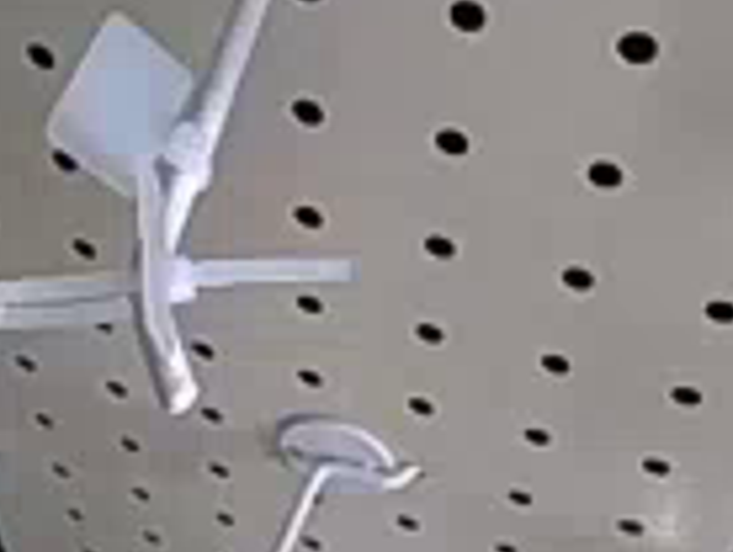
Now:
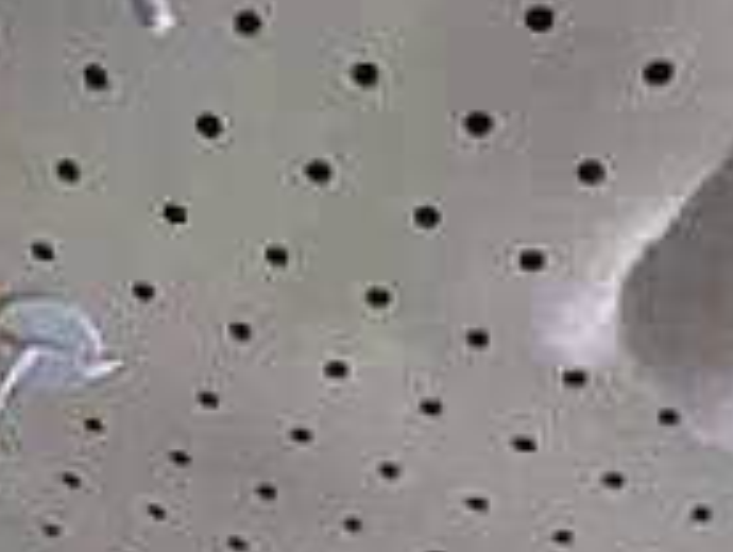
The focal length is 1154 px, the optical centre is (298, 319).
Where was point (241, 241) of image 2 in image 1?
[513, 354]
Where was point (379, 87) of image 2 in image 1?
[625, 187]
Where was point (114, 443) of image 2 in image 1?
[433, 537]
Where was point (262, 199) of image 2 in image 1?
[522, 312]
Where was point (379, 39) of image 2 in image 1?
[611, 137]
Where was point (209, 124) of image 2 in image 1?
[440, 246]
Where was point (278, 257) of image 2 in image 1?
[557, 365]
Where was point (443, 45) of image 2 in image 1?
[695, 130]
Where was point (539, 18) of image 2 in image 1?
out of view
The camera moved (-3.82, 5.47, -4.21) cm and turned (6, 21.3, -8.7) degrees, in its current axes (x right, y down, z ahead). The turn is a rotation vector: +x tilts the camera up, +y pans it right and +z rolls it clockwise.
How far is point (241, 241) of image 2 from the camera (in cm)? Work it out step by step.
Same point in image 1: (513, 354)
Lens distortion: small
Without the rotation = (513, 354) rotated by (-6, -21.3, 8.7) degrees = (63, 476)
Parallax in y = 476 - 241 = 235 px
Pixels from centre = 476 - 319 = 157 px
Depth = (focal length × move down - pixels from centre × move ahead) / parallax = (1154 × 5.47 - 157 × (-4.21)) / 235 = (6312.38 - (-660.97)) / 235 = 6973.35 / 235 = 29.7 cm
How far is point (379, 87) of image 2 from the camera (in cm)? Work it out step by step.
Same point in image 1: (625, 187)
Lens distortion: small
Without the rotation = (625, 187) rotated by (-6, -21.3, 8.7) degrees = (194, 329)
Parallax in y = 329 - 87 = 242 px
Pixels from centre = 329 - 319 = 10 px
Depth = (focal length × move down - pixels from centre × move ahead) / parallax = (1154 × 5.47 - 10 × (-4.21)) / 242 = (6312.38 - (-42.1)) / 242 = 6354.48 / 242 = 26.3 cm
